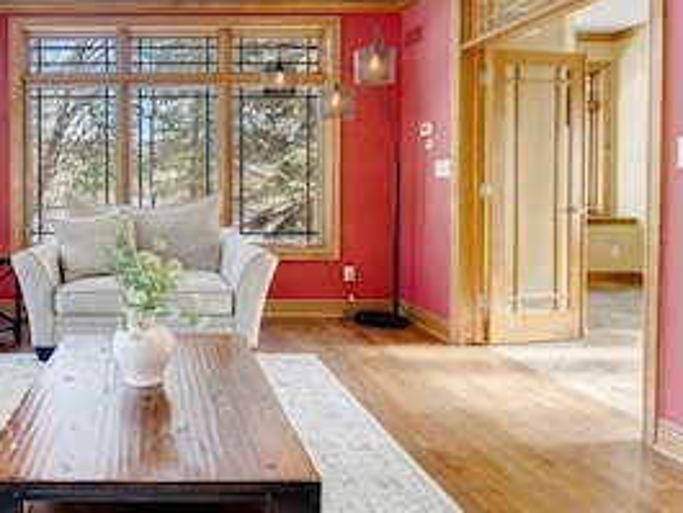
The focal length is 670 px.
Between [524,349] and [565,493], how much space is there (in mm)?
2283

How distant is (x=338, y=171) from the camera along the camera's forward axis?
5691mm

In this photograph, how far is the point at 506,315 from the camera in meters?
5.13

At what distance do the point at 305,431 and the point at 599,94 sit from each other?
6473mm

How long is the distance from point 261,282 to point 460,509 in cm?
186

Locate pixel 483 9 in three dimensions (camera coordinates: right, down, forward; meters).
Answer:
(0.87, -1.67, 4.74)

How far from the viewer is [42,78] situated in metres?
4.99

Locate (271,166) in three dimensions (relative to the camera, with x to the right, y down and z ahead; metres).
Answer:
(-0.63, -0.78, 5.67)

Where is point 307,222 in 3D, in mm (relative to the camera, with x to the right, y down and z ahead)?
(-343, -301, 5830)

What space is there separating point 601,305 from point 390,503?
4799mm

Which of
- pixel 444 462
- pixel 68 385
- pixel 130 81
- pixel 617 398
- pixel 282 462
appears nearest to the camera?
pixel 282 462

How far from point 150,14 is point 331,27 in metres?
1.50

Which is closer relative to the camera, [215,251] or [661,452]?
[661,452]

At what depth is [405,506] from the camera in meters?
2.51

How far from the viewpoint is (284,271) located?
5.70m

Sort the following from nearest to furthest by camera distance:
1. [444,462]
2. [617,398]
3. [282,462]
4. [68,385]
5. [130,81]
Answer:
[282,462]
[68,385]
[444,462]
[617,398]
[130,81]

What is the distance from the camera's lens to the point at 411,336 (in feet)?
17.1

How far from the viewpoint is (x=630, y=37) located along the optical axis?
8.10 metres

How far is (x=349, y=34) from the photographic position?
221 inches

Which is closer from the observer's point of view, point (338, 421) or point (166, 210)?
point (338, 421)

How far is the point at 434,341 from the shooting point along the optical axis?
16.7 feet

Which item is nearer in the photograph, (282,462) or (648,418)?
(282,462)

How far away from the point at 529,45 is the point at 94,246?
3.43 metres
